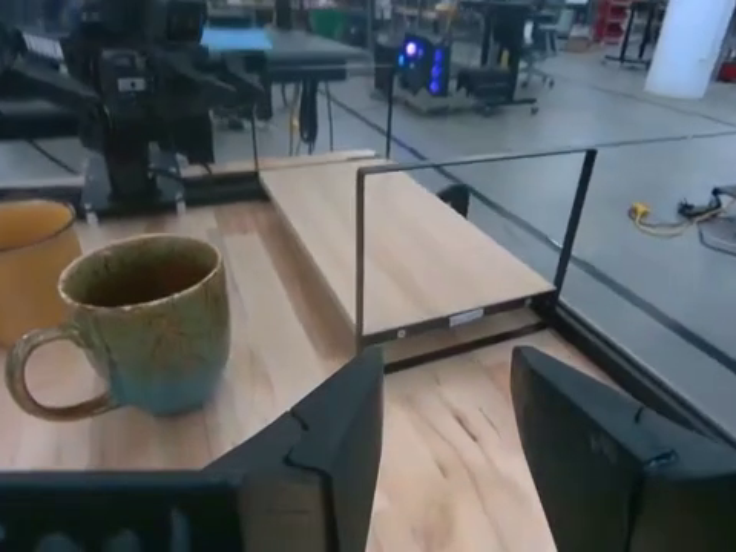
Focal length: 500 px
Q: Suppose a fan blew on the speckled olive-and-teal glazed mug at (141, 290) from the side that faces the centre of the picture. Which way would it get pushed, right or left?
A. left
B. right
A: A
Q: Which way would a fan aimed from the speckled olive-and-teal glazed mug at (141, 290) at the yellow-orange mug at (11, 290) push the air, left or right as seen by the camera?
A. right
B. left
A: B
